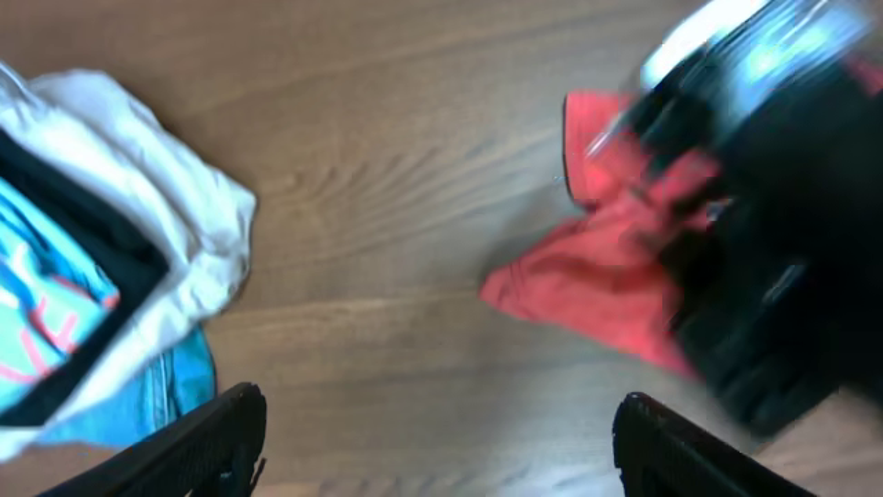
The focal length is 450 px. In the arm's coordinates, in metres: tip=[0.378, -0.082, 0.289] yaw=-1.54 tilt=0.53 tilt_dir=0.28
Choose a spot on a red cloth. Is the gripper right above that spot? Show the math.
Red cloth: at (589, 285)
Going straight down, the gripper lands at: (489, 307)
Gap right in the image ≈ 0.079 m
Gap up in the image ≈ 0.021 m
Image right, in the arm's axes = (cos(yaw), sin(yaw)) = (cos(-1.54), sin(-1.54)) = (0.031, -1.000)
Image up, in the arm's axes = (-sin(yaw), cos(yaw)) = (1.000, 0.031)
Move = gap right × image right + gap up × image up = 0.079 × (0.031, -1.000) + 0.021 × (1.000, 0.031) = (0.023, -0.078) m
Target = tip + move = (0.378, -0.082) + (0.023, -0.078) = (0.401, -0.160) m
Length of the move = √(0.023² + (-0.078)²) = 0.081 m
Lined up (within 0.02 m)? 0.081 ≥ 0.02, so no
